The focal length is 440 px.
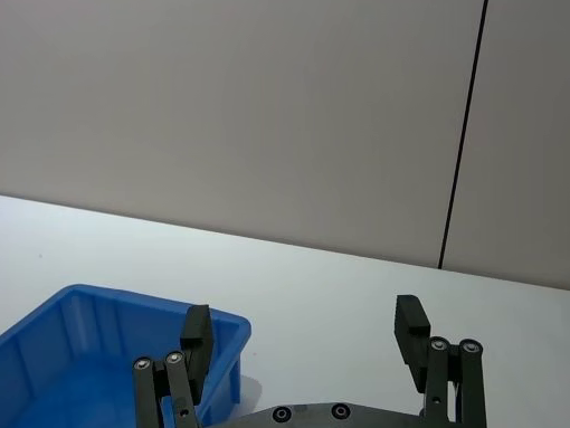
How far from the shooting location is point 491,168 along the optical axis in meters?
0.502

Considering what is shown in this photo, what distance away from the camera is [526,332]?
1.501ft

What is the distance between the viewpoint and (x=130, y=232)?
63.8 cm

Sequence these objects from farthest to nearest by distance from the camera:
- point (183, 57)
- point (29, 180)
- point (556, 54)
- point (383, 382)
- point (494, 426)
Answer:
1. point (29, 180)
2. point (183, 57)
3. point (556, 54)
4. point (383, 382)
5. point (494, 426)

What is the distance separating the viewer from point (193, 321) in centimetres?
15.9

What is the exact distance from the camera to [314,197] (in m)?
0.587

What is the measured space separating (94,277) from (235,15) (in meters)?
0.360

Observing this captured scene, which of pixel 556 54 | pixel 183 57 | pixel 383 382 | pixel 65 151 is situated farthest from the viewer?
pixel 65 151

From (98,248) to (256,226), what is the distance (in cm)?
21.5

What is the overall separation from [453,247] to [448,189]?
7.9 centimetres

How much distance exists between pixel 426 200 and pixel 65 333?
1.368ft

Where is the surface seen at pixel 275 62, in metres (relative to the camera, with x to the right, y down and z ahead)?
(-0.011, -0.185, 0.528)

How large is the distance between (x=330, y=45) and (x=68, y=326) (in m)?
0.399

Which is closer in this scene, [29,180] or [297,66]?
[297,66]

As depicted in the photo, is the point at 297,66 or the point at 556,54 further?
the point at 297,66

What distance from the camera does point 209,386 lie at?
290mm

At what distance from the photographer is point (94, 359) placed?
41.0cm

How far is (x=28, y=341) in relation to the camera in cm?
35.4

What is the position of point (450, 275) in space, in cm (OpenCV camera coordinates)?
(20.8, 7.7, 55.0)

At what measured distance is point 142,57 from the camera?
57.7 cm

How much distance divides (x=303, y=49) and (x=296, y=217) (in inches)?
8.65

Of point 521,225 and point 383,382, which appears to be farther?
point 521,225

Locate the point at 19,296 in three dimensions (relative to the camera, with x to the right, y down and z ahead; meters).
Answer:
(-0.301, 0.094, 0.503)
